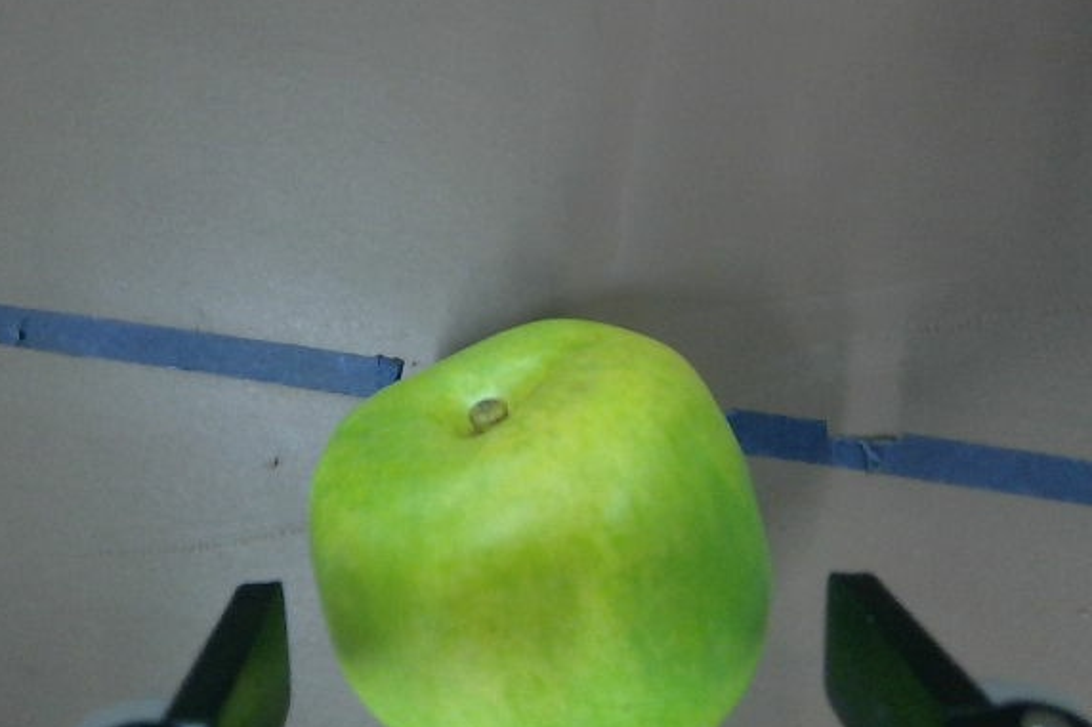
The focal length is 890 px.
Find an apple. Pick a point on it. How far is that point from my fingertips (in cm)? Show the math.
Where the fingertips would meet: pixel (550, 598), depth ~ 16.0 cm
Apple: pixel (543, 556), depth ~ 12.6 cm
Forward = object depth - fingertip depth = 12.6 - 16.0 = -3.4 cm
Right of the fingertips ~ -0.4 cm
Down from the fingertips ~ -1.8 cm
Total distance = sqrt(forward**2 + right**2 + down**2) = sqrt((-3.4)**2 + (-0.4)**2 + (-1.8)**2) = 3.9 cm
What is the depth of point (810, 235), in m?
0.189
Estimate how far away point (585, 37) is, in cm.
19.1
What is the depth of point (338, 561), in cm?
13.9
